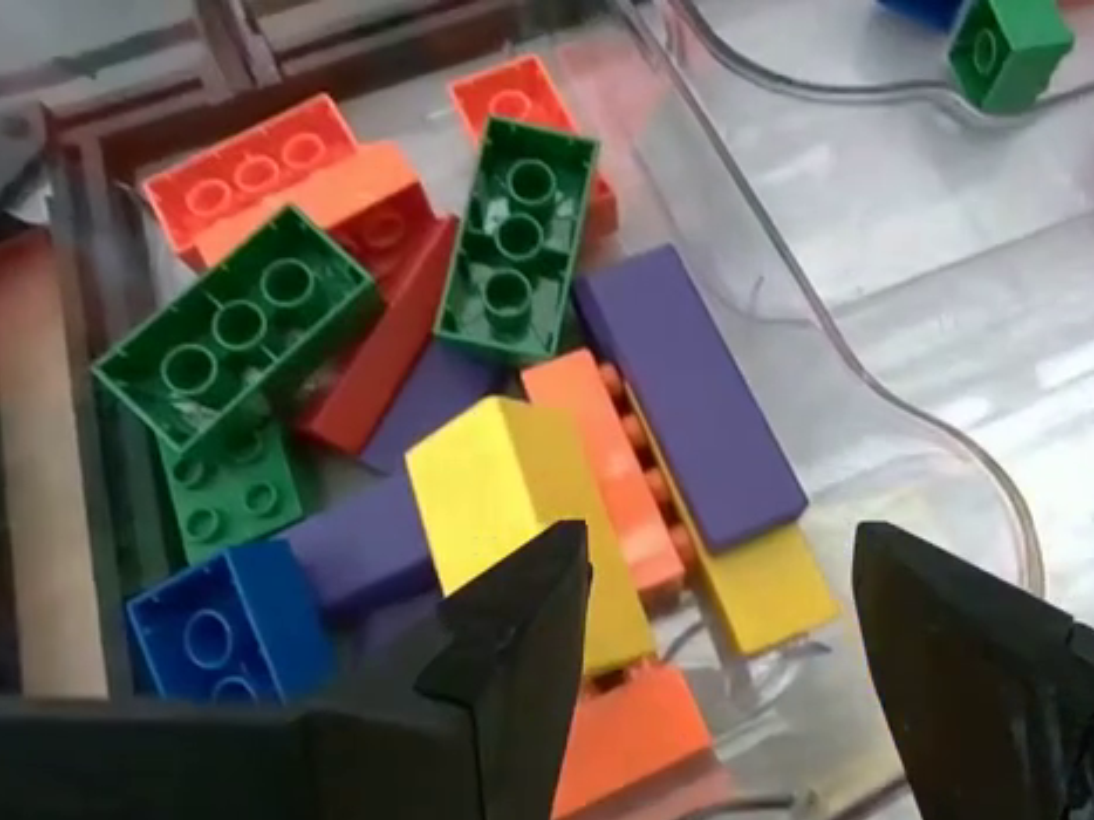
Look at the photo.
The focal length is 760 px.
> Quick one: tapping the small purple plastic brick @ <647, 317> to move it farther from the long green block @ <226, 352>. left or right side, as seen in the image?
A: left B: right
A
> If the photo is rotated 180 degrees, on which side of the small purple plastic brick @ <647, 317> does the long green block @ <226, 352> appear, right or left?
A: left B: right
B
> Moving the green cube @ <1010, 45> the least distance sideways to touch a side border, which border, left or right, would it touch?
A: left B: right
B
> Shove the small blue block @ <226, 624> away from the green cube @ <1010, 45>: does it go right or left in this picture?
A: left B: right
A
